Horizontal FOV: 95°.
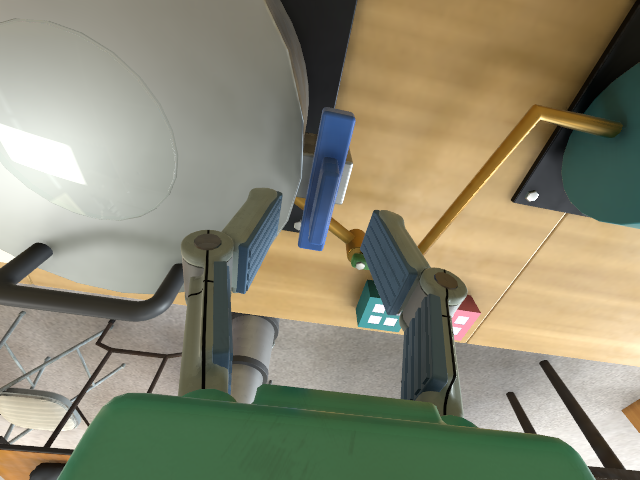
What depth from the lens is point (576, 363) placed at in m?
2.045

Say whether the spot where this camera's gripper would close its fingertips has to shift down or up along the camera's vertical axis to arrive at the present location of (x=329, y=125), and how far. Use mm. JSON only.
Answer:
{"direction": "up", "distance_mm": 51}

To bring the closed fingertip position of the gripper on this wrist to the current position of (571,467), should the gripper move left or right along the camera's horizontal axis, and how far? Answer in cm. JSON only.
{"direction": "right", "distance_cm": 3.5}

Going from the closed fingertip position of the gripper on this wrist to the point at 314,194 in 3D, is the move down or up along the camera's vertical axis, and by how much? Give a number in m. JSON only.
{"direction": "up", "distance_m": 0.022}

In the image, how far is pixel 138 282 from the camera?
8.49 inches

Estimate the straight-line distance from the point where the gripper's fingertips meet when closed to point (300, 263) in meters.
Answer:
0.293

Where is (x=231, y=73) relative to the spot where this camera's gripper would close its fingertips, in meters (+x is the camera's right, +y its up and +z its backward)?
(-0.043, 0.076, -0.012)

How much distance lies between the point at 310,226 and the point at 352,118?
0.055 meters

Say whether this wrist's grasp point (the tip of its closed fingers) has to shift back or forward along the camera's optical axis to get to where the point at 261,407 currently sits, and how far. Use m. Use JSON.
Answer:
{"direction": "back", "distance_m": 0.085}

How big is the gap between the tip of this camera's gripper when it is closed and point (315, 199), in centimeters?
2.7

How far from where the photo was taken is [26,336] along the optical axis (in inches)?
75.47

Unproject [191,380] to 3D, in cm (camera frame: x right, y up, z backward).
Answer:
(-2.7, -3.0, -6.2)

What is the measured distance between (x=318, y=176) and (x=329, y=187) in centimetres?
2.3

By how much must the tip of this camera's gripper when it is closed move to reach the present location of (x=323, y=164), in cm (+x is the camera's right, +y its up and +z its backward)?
(0.0, 3.3, -1.1)

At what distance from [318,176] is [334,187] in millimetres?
23

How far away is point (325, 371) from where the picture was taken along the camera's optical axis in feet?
6.962

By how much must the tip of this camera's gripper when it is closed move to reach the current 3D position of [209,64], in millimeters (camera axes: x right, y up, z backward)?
(-53, 79, -10)

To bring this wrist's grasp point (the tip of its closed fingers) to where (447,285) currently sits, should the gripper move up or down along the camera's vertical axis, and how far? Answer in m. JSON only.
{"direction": "down", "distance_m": 0.017}

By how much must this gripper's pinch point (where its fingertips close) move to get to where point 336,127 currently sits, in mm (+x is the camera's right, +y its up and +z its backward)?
(6, 50, -12)

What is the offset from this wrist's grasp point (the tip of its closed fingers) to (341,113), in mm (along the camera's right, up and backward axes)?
(8, 56, -10)
